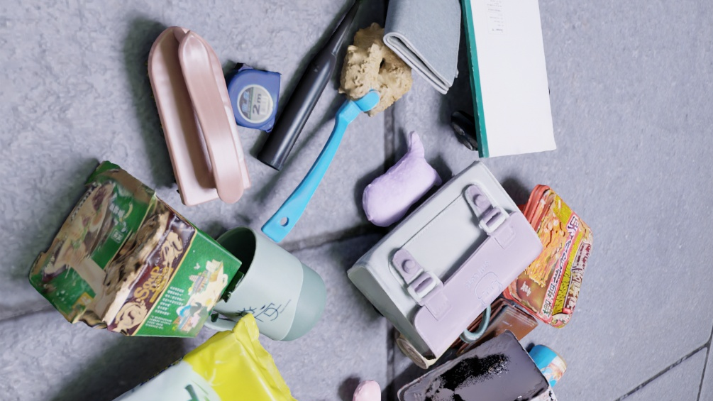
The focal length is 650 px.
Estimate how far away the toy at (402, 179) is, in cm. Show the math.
Opposite edges: (364, 211), (425, 157)
Real size ~ 9.3 cm
Apparent size = sqrt((425 - 364)**2 + (211 - 157)**2) = 81 px
Distance = focal length * real size / apparent size = 650 * 9.3 / 81 = 74.6 cm
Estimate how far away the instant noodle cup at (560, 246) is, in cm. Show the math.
Opposite edges: (563, 199), (534, 316)
Real size ~ 17.0 cm
Apparent size = sqrt((563 - 534)**2 + (316 - 199)**2) = 121 px
Distance = focal length * real size / apparent size = 650 * 17.0 / 121 = 91.3 cm
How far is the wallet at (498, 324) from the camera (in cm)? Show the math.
Opposite edges: (511, 301), (456, 356)
Real size ~ 11.0 cm
Apparent size = sqrt((511 - 456)**2 + (356 - 301)**2) = 78 px
Distance = focal length * real size / apparent size = 650 * 11.0 / 78 = 91.7 cm
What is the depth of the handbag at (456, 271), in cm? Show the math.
Opposite edges: (386, 319), (512, 199)
Real size ~ 20.3 cm
Apparent size = sqrt((512 - 386)**2 + (319 - 199)**2) = 174 px
Distance = focal length * real size / apparent size = 650 * 20.3 / 174 = 75.8 cm
